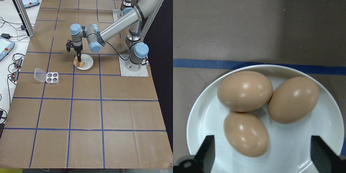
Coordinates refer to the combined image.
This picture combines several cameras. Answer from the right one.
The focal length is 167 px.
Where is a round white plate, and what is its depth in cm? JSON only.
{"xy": [293, 144], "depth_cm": 21.1}
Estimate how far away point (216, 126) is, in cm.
20.6
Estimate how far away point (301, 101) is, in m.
0.160
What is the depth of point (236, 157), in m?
0.220
